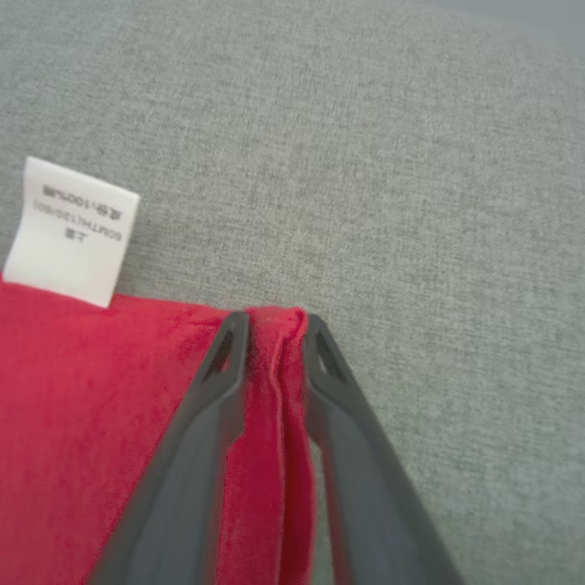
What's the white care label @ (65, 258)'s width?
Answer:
My estimate is 0.026 m.
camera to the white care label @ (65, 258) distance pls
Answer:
It's about 0.099 m away.
